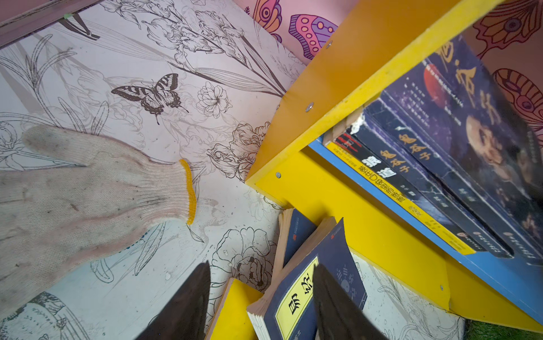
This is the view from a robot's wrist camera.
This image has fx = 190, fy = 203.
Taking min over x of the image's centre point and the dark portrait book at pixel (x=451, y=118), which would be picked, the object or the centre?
the centre
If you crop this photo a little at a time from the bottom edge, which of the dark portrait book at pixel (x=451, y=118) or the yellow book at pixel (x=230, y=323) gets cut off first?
the yellow book
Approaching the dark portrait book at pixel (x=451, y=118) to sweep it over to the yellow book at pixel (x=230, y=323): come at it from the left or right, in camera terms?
right
